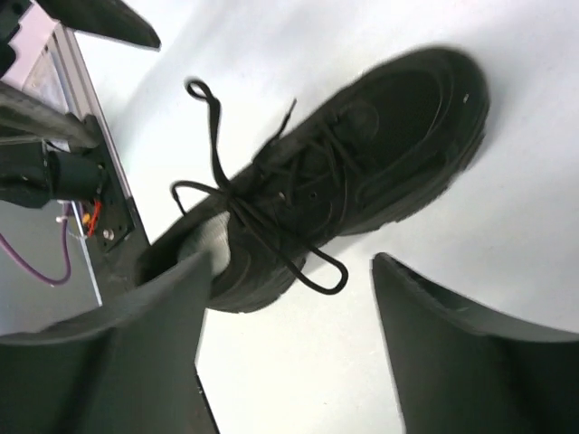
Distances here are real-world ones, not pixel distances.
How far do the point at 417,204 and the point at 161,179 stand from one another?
30.6cm

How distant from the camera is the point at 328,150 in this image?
0.212m

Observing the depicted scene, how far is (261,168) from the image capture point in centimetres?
22.5

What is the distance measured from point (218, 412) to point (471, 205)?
313 millimetres

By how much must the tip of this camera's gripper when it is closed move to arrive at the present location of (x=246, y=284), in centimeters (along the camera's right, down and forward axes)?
(-3.2, 2.9, 10.0)

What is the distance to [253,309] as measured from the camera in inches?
12.97

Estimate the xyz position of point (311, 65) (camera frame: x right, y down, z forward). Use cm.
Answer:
(1.6, -13.9, 31.8)

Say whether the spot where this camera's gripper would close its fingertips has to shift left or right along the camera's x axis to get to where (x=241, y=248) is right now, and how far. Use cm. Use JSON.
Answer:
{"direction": "left", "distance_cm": 3.2}

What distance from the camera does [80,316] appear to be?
0.265 feet

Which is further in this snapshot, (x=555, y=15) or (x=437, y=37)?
(x=437, y=37)

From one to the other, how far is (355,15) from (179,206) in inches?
10.40

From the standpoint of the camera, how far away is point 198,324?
131 mm

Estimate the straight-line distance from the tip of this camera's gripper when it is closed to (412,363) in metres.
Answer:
0.065

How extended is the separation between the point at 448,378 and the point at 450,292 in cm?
2.7

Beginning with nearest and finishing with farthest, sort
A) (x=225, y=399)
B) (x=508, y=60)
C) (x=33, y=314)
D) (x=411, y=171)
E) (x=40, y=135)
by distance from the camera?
(x=40, y=135)
(x=411, y=171)
(x=508, y=60)
(x=225, y=399)
(x=33, y=314)

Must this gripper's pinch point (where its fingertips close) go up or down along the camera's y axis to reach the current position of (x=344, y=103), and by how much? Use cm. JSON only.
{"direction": "up", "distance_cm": 9.2}

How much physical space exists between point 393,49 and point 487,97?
3.94 inches

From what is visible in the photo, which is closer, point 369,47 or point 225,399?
point 369,47

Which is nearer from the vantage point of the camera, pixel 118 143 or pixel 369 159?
pixel 369 159

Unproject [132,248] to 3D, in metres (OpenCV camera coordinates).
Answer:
(-0.203, 0.036, 0.445)

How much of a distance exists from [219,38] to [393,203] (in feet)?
0.923

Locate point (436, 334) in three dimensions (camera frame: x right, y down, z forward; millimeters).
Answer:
(34, 28, 85)

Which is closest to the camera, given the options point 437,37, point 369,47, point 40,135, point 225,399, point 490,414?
point 490,414

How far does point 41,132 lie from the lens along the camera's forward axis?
16.9cm

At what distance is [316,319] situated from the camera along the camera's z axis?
30.5cm

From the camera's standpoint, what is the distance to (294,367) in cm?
31.5

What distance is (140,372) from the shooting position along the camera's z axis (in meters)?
0.083
